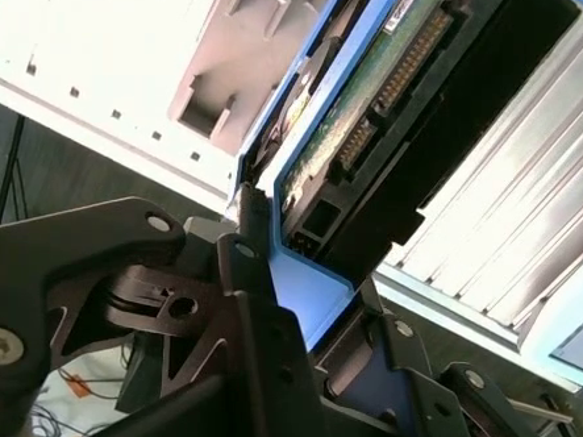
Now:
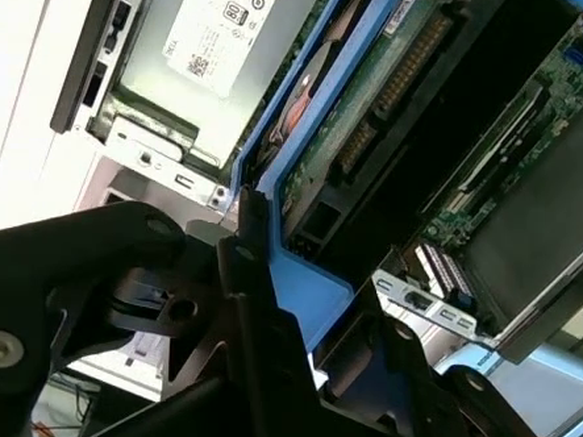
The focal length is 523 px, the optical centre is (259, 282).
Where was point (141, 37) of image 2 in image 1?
out of view
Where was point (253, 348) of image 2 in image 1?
on the gripper
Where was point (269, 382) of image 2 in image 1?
on the gripper
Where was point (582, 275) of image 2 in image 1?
out of view
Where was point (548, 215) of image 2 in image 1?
out of view
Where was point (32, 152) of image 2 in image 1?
out of view
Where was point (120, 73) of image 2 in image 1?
out of view
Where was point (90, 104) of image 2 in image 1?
out of view
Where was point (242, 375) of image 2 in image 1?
on the gripper
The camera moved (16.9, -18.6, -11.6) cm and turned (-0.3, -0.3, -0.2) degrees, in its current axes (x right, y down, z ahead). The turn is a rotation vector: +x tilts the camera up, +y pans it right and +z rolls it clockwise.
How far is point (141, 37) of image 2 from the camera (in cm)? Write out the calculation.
Match in image 1: out of view, so can't triangulate
Depth by eye ≈ 28.5 cm
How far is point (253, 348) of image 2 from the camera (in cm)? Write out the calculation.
Match in image 1: it moves with the camera, so can't triangulate
Depth by eye ≈ 8.4 cm
